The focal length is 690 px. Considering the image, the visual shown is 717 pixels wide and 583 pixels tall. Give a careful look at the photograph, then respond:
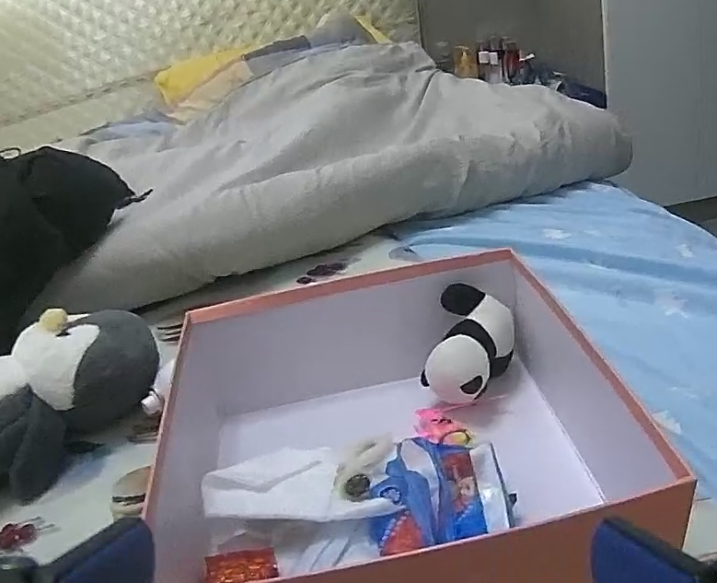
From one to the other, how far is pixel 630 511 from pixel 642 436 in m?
0.075

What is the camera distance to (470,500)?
1.424ft

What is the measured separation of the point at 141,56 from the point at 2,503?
5.524ft

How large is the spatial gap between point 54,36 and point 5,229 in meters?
1.441

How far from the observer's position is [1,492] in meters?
0.597

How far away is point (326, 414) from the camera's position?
2.086 feet

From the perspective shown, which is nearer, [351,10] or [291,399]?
[291,399]

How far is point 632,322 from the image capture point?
0.687 meters

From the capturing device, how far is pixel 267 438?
24.38 inches

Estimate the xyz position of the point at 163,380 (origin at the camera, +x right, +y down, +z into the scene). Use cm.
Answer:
(-19.4, 8.6, 65.7)

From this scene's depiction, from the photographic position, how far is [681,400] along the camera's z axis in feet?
1.862

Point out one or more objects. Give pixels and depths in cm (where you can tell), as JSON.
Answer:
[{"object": "blue wrapper", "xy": [437, 495], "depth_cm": 42.2}, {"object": "small panda", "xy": [469, 343], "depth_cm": 58.6}, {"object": "red packet", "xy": [239, 566]}, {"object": "white cloth", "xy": [271, 482], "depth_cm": 50.0}, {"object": "grey duvet", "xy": [364, 159], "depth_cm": 93.4}]

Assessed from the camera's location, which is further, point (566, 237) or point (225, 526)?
point (566, 237)

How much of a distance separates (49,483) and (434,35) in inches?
75.82

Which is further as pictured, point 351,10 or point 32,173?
point 351,10

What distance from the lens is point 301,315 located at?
62.5 centimetres

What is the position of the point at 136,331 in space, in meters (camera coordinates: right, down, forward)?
(-0.226, 0.037, 0.673)

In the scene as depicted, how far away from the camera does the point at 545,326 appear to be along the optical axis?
0.562 m
